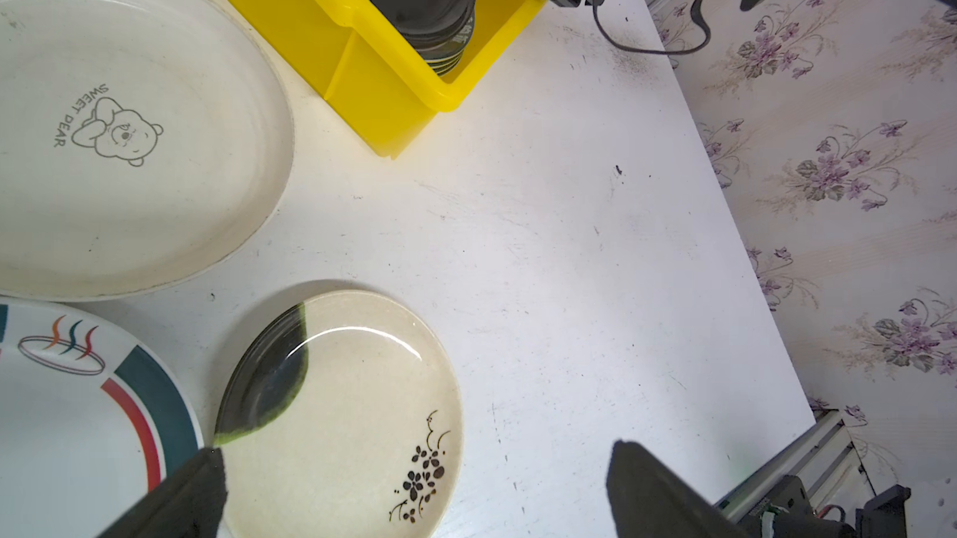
### How far is it, along the gripper's heading, from the fingertips to the flower sprig? Answer in centimeters. Leave out the unit.
10.0

### In the gripper's own coordinates, how far up or down is the flower sprig from its approach axis? Answer in centimeters. Leave out the unit. Use signs: + is down.
15.7

### The bear drawing is the target. How far do I shift sideways and vertically to align? Answer in centimeters. Leave out the unit. Count left and down as positive.
(17.4, -3.4)

### Does the TCP fall short of the bear drawing after 30 centimeters along its heading?
nope

### What's the left-right separation from the fingertips to the flower sprig? Answer in centimeters. Leave out the unit. Use signs: + is left.
0.1

